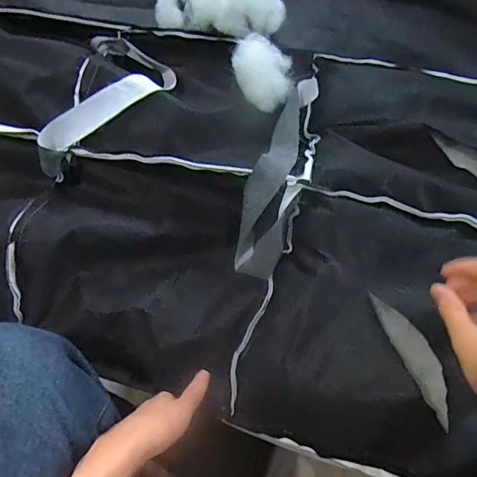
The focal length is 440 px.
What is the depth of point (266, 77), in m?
0.550
